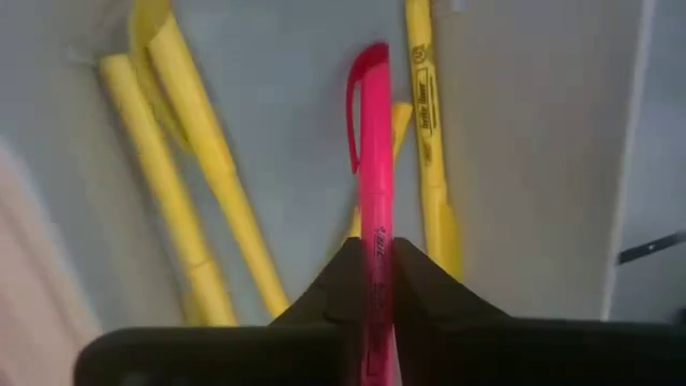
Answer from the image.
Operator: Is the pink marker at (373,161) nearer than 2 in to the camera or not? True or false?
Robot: False
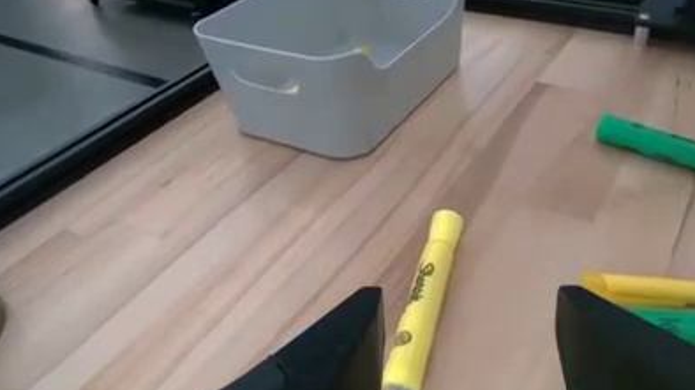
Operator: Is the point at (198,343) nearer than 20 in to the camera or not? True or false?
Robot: True
